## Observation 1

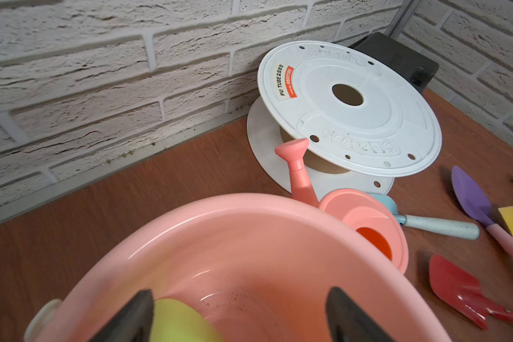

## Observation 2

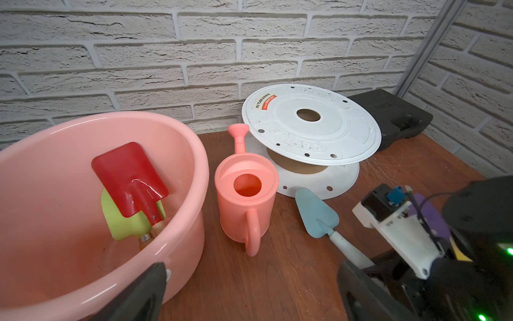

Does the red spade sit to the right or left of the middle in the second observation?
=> Left
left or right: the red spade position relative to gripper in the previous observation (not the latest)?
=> Right
